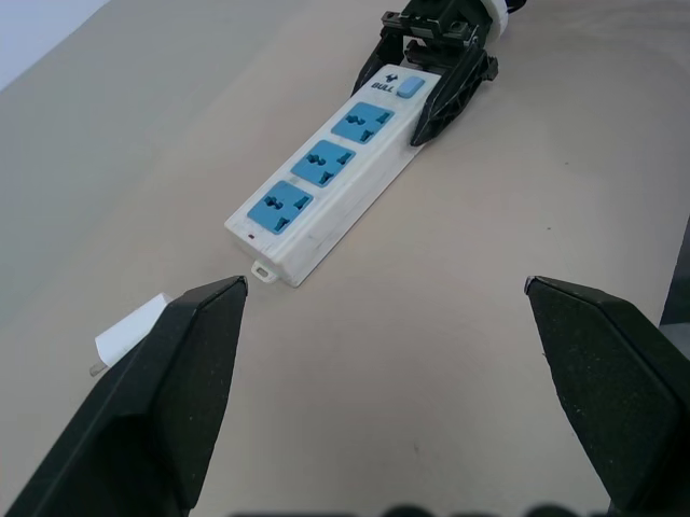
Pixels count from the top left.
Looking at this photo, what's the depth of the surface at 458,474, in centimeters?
Somewhere near 18.3 cm.
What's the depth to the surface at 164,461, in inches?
Somewhere near 2.5 in.
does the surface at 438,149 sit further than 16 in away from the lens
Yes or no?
No.
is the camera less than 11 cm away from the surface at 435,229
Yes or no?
No.
